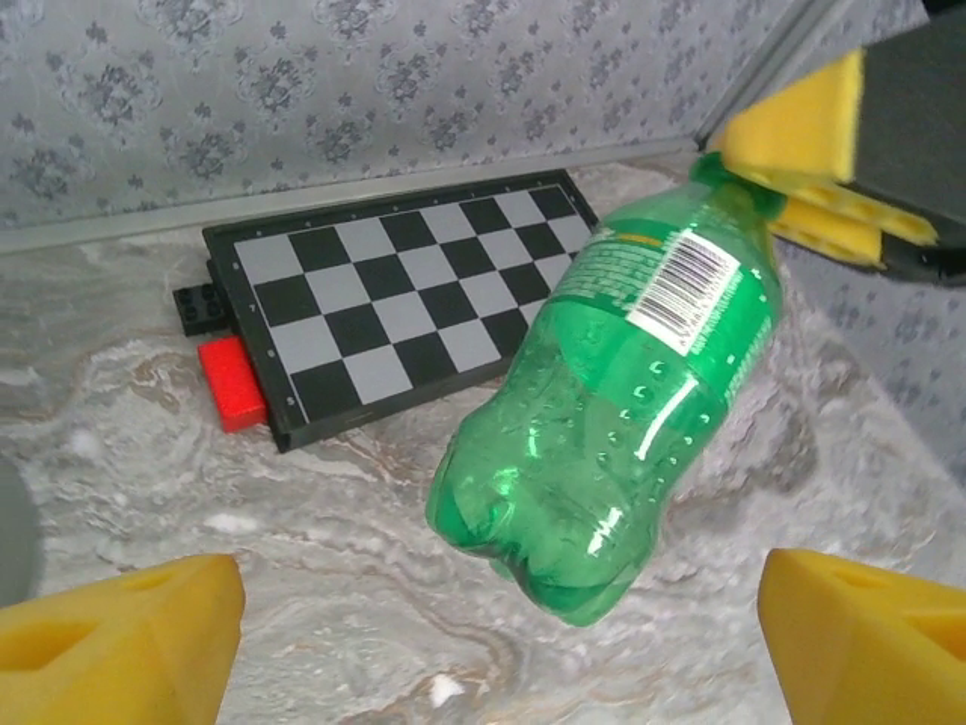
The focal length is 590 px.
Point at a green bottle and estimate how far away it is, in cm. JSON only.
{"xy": [619, 408], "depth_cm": 14.4}
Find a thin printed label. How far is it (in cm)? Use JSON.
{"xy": [679, 287], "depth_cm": 14.8}
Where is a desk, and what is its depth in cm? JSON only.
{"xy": [181, 484], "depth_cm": 39.8}
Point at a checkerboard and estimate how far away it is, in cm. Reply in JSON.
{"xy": [393, 310], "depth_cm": 46.9}
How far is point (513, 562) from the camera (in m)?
0.147
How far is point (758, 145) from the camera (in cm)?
17.1
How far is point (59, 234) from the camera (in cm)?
45.8
